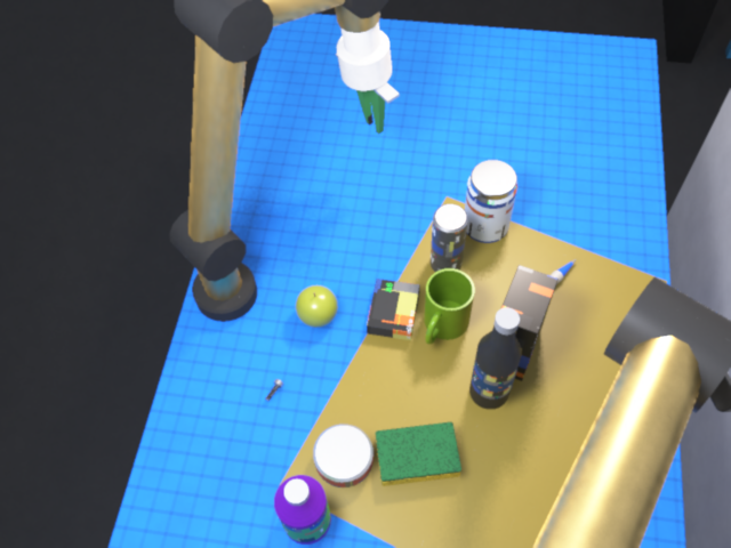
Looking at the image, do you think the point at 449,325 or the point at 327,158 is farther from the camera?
the point at 327,158

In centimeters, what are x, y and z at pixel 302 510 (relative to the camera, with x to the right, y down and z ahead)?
(-8.0, 29.8, 99.4)

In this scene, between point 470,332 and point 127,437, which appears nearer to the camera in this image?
point 470,332

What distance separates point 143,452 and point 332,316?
0.346 meters

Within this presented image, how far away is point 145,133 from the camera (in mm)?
2487

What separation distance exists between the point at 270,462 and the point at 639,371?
0.629 meters

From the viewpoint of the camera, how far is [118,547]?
42.99 inches

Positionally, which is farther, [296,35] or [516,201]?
[296,35]

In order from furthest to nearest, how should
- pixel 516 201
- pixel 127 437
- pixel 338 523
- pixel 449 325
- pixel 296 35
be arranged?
1. pixel 127 437
2. pixel 296 35
3. pixel 516 201
4. pixel 449 325
5. pixel 338 523

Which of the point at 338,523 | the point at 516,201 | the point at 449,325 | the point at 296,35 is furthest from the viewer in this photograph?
the point at 296,35

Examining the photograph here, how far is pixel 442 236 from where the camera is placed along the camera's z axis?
47.50 inches

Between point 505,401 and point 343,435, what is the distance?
0.247m

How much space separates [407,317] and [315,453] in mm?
258

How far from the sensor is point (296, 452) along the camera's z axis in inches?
45.45

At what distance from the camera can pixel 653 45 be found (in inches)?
61.74

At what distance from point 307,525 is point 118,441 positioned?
109.7 centimetres

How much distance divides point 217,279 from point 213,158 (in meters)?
0.220

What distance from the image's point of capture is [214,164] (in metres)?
1.023

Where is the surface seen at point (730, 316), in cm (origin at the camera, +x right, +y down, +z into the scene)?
(70.3, 8.3, 152.3)

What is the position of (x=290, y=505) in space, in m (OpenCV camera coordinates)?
(-0.094, 0.290, 0.993)

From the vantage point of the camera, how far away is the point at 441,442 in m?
1.126

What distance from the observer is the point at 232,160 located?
1.036 metres

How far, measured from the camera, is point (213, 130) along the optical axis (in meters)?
0.984
